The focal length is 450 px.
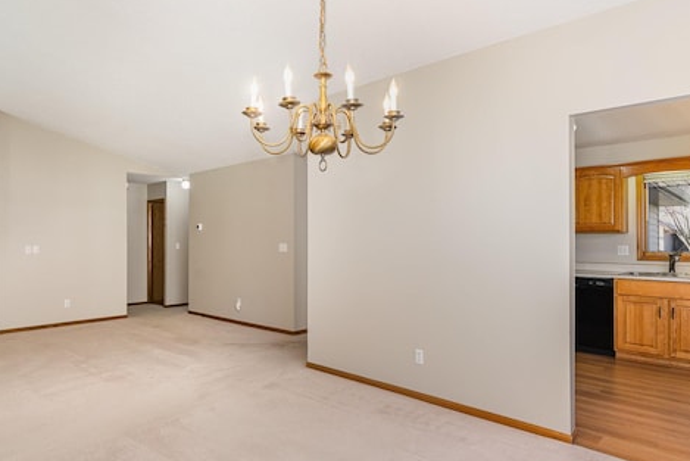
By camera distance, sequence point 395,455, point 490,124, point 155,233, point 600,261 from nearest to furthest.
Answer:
point 395,455, point 490,124, point 600,261, point 155,233

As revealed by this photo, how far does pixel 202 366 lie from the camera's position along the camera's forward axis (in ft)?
14.9

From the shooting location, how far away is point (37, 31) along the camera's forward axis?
12.4 feet

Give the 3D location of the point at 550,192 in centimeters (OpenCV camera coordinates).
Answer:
(135, -25, 305)

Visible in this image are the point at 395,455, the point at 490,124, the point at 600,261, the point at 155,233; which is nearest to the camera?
the point at 395,455

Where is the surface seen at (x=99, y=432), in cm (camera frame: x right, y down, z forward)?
(-167, 136, 298)

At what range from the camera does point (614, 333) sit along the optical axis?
4978 millimetres

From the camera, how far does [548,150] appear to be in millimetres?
3065

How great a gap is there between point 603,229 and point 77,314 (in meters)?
7.24

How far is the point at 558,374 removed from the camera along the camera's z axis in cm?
302

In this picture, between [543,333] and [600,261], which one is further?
[600,261]

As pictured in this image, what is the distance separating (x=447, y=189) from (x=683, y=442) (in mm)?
2220

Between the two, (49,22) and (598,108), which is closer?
(598,108)

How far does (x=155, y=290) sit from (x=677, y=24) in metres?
8.48

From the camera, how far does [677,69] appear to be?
2.63 meters

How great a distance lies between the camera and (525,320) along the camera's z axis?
315 cm

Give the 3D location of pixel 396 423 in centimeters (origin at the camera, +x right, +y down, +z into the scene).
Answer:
(36, 136, 321)

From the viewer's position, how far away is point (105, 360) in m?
4.70

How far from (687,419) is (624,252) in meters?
2.51

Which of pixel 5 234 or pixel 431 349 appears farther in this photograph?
pixel 5 234

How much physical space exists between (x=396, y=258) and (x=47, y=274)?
5305 mm

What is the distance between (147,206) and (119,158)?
5.61 ft

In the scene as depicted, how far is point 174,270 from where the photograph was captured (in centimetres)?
837
